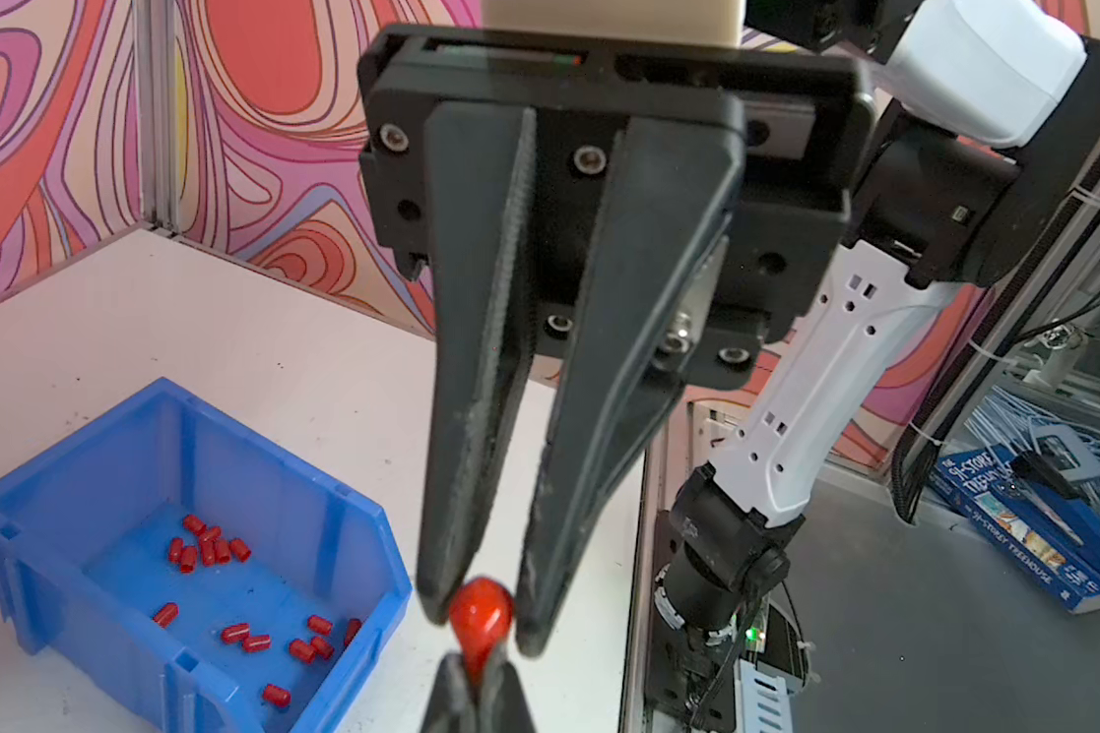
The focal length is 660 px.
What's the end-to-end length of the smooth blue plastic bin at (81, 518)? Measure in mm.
close to 256 mm
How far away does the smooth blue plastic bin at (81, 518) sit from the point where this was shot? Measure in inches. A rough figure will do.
Its depth is about 19 in.
